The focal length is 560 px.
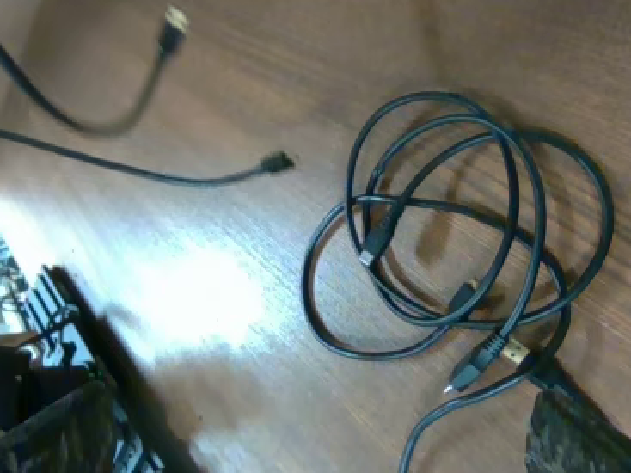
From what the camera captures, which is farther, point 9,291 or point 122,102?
point 9,291

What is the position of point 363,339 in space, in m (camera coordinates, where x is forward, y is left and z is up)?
(0.392, -0.034, -0.071)

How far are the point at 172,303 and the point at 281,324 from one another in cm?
14.1

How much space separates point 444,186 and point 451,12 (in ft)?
0.409

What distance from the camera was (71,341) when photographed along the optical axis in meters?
0.581

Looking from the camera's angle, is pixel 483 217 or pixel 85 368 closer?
pixel 483 217

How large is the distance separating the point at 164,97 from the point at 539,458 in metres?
0.568

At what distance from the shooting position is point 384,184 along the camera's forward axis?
0.398m

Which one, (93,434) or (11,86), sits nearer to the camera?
(93,434)

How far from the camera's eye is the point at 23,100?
0.833 m

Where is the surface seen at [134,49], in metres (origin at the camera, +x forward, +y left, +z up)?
(0.646, 0.211, 0.219)

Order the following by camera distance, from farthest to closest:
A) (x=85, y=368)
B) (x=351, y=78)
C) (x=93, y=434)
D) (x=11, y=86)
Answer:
(x=11, y=86) → (x=85, y=368) → (x=351, y=78) → (x=93, y=434)

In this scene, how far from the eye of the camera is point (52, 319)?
2.052ft

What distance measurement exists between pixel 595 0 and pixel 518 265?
164 mm

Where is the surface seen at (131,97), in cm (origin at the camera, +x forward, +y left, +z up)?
(63.5, 21.0, 16.0)

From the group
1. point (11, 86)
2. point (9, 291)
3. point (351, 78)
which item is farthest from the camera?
point (9, 291)

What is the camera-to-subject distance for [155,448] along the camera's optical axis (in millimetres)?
502

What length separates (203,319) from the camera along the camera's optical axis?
1.645 feet

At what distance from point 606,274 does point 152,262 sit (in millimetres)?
415

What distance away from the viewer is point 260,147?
48.6cm

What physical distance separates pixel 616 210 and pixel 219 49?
39.5 cm

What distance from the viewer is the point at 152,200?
57.8 centimetres

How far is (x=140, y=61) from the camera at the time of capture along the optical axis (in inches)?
24.94
